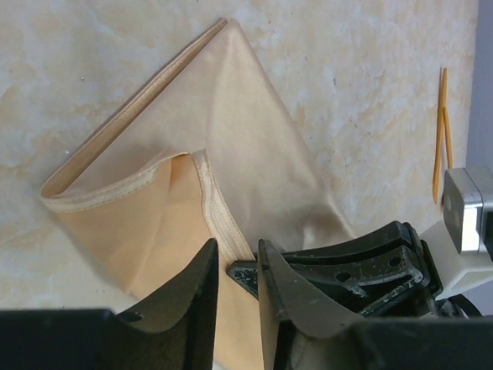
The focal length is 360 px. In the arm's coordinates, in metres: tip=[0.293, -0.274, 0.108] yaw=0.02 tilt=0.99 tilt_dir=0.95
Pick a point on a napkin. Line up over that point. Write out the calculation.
Napkin: pixel (228, 151)
Where the gripper would land: (154, 224)
Offset right in the image ≈ 0.069 m
Offset up in the image ≈ 0.040 m
Image right, in the arm's axes = (cos(yaw), sin(yaw)) = (cos(0.02), sin(0.02)) = (1.000, 0.020)
Image up, in the arm's axes = (-sin(yaw), cos(yaw)) = (-0.020, 1.000)
Move = offset right × image right + offset up × image up = 0.069 × (1.000, 0.020) + 0.040 × (-0.020, 1.000) = (0.068, 0.041) m
Target = tip + move = (0.293, -0.274) + (0.068, 0.041) = (0.361, -0.233) m
Length of the move = √(0.068² + 0.041²) = 0.079 m
Lined up already (within 0.02 m)? 0.079 ≥ 0.02, so no
